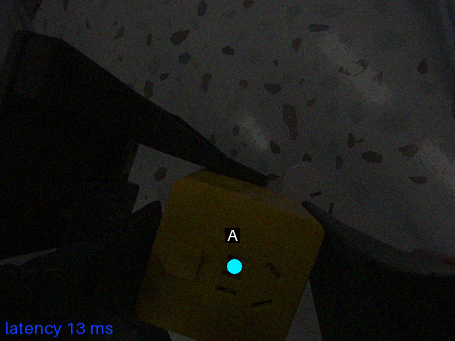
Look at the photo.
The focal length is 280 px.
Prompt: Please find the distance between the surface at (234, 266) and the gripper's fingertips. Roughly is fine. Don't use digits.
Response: six centimetres

